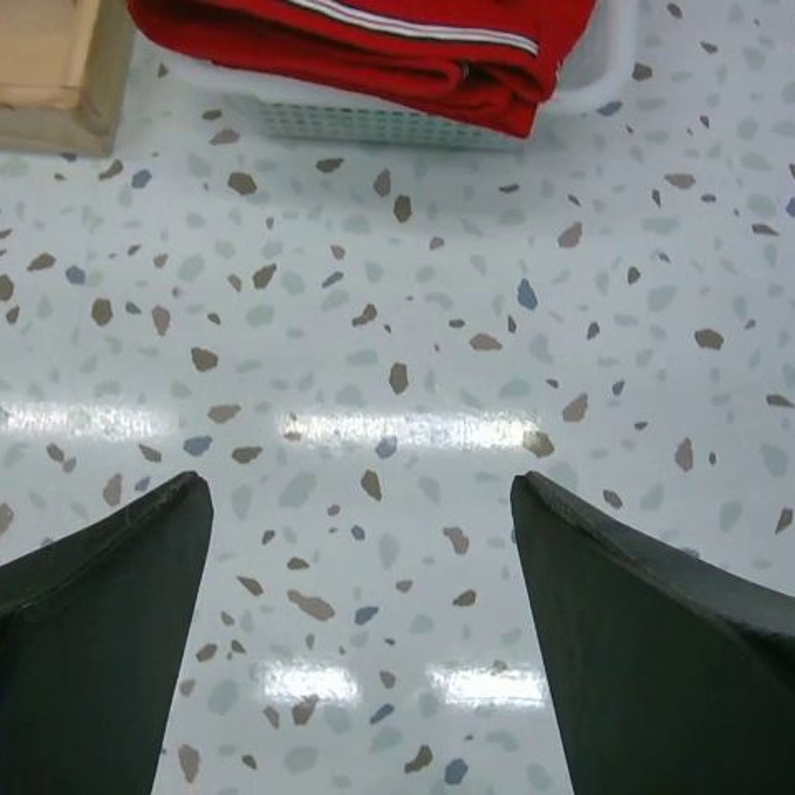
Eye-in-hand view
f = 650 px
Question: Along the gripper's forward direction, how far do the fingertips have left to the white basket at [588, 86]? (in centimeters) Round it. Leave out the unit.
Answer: 27

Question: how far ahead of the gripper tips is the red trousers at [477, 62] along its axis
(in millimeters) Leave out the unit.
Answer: 253

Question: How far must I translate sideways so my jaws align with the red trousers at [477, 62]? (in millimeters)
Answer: right by 57

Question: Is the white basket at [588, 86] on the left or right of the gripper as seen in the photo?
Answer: right

